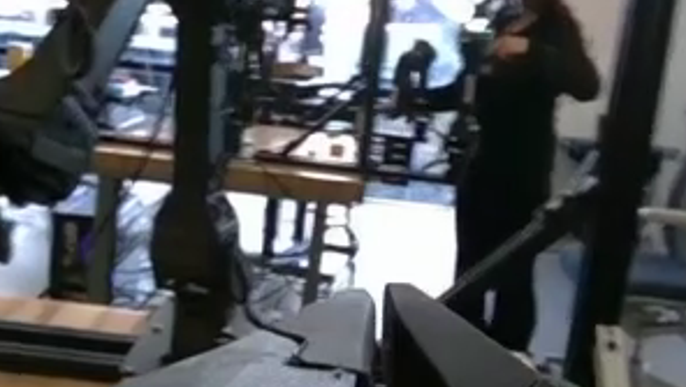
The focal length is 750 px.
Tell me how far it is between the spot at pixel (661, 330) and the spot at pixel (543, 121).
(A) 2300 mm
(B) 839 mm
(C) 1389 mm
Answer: B
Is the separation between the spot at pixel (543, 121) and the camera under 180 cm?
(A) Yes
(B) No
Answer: B
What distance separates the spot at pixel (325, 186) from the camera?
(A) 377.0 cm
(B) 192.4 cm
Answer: B
